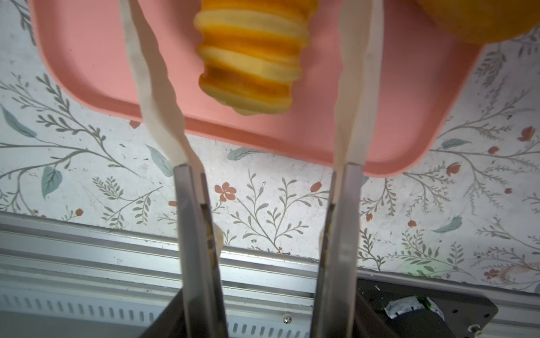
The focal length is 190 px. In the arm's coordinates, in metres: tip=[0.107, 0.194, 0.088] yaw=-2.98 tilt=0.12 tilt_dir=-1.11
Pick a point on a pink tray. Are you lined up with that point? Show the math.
Pink tray: at (87, 73)
Spot straight below the gripper: (269, 193)
Gap right in the picture ≈ -0.125 m
Gap up in the picture ≈ 0.090 m
Picture right, in the arm's axes = (cos(yaw), sin(yaw)) = (cos(-2.98), sin(-2.98)) = (-0.987, -0.161)
Picture up, in the arm's axes = (-sin(yaw), cos(yaw)) = (0.161, -0.987)
Move = gap right × picture right + gap up × picture up = -0.125 × (-0.987, -0.161) + 0.090 × (0.161, -0.987) = (0.138, -0.069) m
New position = tip + move = (0.107, 0.194) + (0.138, -0.069) = (0.245, 0.125) m
Length of the move = √(0.138² + (-0.069)²) = 0.154 m
Lined up (within 0.02 m)? 0.154 ≥ 0.02, so no
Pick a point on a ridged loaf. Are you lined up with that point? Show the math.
Ridged loaf: at (248, 67)
Spot straight below the gripper: (269, 193)
Gap right in the picture ≈ -0.009 m
Gap up in the picture ≈ 0.090 m
Picture right, in the arm's axes = (cos(yaw), sin(yaw)) = (cos(-2.98), sin(-2.98)) = (-0.987, -0.161)
Picture up, in the arm's axes = (-sin(yaw), cos(yaw)) = (0.161, -0.987)
Move = gap right × picture right + gap up × picture up = -0.009 × (-0.987, -0.161) + 0.090 × (0.161, -0.987) = (0.023, -0.087) m
New position = tip + move = (0.107, 0.194) + (0.023, -0.087) = (0.130, 0.107) m
Length of the move = √(0.023² + (-0.087)²) = 0.090 m
Lined up (within 0.02 m)? 0.090 ≥ 0.02, so no
